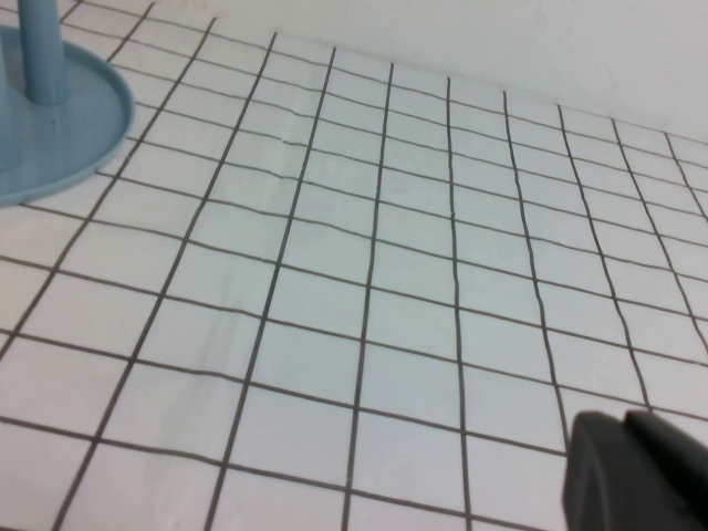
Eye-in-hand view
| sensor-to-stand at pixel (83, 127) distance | 38 centimeters |
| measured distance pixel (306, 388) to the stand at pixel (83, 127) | 21 centimeters |
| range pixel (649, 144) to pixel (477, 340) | 30 centimeters |
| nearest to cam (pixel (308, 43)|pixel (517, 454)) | pixel (517, 454) |
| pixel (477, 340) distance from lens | 34 centimeters |
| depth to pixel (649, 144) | 55 centimeters |
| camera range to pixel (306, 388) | 30 centimeters |
